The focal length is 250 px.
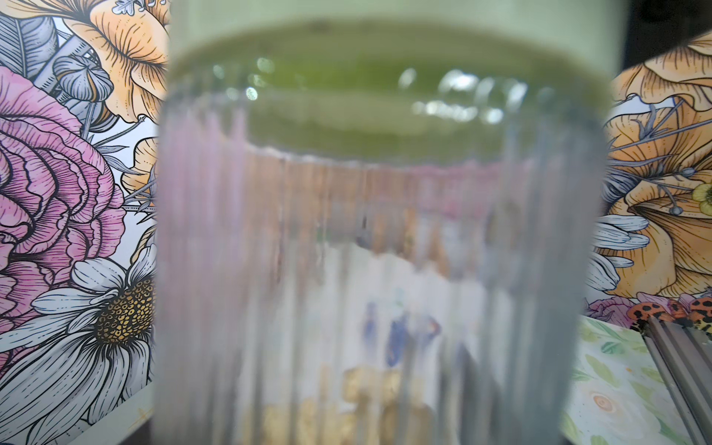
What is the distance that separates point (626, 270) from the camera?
1.692 feet

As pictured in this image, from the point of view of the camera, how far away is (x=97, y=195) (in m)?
0.34

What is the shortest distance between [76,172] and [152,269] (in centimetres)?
16.2

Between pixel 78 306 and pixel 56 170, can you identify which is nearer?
pixel 56 170

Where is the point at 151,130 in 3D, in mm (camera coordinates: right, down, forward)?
(-300, -121, 380)

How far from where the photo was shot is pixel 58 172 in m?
0.31

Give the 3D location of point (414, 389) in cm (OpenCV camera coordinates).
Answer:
(4.8, 11.8, 18.0)

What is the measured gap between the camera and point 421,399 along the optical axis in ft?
0.59

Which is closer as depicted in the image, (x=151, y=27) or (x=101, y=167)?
(x=101, y=167)

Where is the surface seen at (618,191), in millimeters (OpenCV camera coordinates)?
(530, -44, 489)

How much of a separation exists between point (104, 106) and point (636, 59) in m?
0.50

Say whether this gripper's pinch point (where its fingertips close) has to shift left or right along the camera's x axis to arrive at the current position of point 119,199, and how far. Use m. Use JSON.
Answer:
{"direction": "left", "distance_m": 0.331}

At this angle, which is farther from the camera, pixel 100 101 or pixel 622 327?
pixel 622 327

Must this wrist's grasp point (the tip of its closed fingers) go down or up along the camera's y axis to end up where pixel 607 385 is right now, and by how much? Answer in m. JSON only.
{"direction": "down", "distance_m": 0.201}

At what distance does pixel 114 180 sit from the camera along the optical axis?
353 millimetres

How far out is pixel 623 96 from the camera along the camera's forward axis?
0.46m

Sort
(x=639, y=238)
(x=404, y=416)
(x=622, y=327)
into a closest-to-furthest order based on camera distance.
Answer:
(x=404, y=416), (x=639, y=238), (x=622, y=327)

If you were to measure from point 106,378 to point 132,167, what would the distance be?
0.991 ft

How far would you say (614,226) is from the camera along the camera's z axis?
1.661 feet

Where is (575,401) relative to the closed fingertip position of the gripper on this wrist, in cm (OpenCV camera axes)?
(34.0, 21.1, 27.8)

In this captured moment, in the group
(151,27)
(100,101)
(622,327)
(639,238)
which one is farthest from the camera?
(622,327)

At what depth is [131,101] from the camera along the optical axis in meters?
0.36

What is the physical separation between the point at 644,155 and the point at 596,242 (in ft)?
0.56

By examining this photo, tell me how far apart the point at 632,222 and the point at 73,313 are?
0.95 metres

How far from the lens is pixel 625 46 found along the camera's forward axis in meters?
0.07

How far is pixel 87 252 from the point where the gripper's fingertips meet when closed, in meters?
0.43

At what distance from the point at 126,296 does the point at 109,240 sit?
86mm
